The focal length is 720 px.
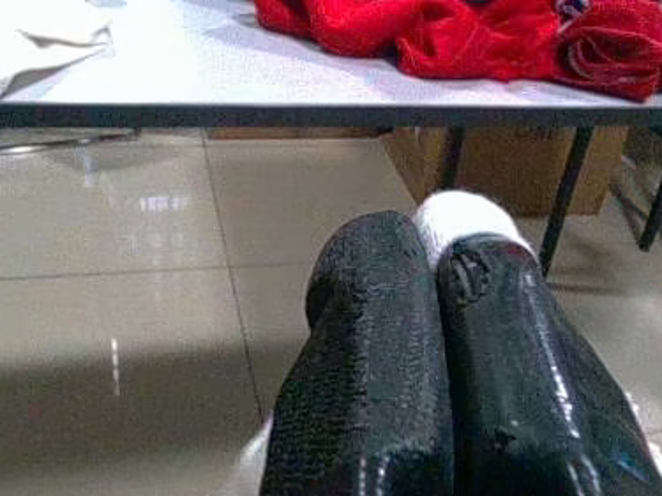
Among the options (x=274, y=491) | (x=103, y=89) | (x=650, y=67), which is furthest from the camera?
(x=650, y=67)

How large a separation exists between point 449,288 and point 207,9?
585 mm

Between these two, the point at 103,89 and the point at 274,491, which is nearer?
the point at 274,491

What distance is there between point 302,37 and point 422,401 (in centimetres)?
54.3

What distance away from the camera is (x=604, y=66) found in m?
0.536

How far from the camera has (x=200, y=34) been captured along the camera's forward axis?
1.821 ft

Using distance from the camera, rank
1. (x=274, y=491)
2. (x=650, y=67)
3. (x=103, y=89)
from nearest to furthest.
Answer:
1. (x=274, y=491)
2. (x=103, y=89)
3. (x=650, y=67)

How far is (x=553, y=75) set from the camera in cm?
54.9

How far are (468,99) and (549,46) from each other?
9.8 cm

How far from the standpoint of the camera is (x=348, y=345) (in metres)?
0.068

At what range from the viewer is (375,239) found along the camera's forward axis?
84 mm

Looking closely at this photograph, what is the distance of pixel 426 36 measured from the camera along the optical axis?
1.725 ft

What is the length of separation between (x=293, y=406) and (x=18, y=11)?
500 mm

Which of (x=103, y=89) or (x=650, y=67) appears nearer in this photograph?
(x=103, y=89)

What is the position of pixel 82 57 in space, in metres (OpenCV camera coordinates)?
(-0.166, -0.128, 0.482)

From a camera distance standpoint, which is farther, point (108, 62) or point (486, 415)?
point (108, 62)

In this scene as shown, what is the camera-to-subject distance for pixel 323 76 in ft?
1.656

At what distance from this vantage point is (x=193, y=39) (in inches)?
21.45

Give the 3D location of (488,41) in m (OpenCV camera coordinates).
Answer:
(0.119, -0.156, 0.527)

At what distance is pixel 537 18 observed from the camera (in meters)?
0.542

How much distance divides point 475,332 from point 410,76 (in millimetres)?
477

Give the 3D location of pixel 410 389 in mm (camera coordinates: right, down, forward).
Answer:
(7, 12, 63)
